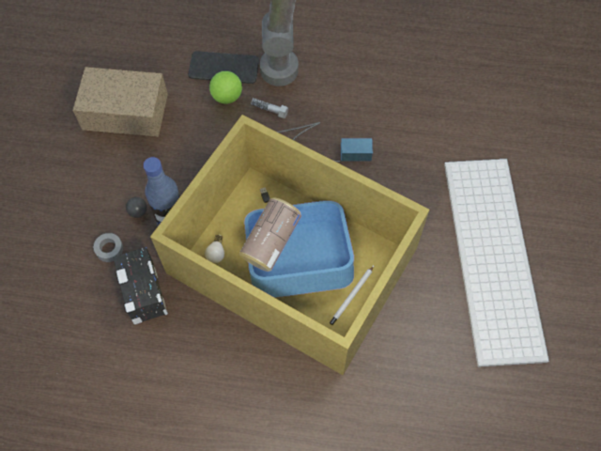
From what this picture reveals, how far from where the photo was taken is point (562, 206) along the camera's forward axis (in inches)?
61.50

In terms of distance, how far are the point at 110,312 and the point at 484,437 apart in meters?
0.73

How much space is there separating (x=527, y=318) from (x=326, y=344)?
0.41 m

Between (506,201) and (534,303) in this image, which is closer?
(534,303)

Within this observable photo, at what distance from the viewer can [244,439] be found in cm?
136.2

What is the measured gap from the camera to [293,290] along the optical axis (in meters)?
1.41

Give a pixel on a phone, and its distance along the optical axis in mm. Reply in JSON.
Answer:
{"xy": [223, 62], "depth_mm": 1716}

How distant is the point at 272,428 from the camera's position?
53.90 inches

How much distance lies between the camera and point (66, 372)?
1.42m

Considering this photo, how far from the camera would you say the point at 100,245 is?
151.8 centimetres

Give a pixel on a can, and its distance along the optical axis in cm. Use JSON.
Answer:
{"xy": [270, 234], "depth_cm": 135.4}

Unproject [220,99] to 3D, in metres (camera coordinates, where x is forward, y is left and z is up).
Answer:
(1.636, 0.172, 0.271)

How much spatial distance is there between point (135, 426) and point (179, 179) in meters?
0.51

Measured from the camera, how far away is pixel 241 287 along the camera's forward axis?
1.31m

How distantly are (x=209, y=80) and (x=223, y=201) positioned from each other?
31.6cm

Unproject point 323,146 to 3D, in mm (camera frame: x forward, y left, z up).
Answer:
(1628, -49, 170)

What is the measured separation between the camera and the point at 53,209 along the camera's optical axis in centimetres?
156.6

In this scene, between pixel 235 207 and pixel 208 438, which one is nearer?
pixel 208 438

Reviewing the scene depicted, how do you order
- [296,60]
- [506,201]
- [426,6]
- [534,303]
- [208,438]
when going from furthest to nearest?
1. [426,6]
2. [296,60]
3. [506,201]
4. [534,303]
5. [208,438]
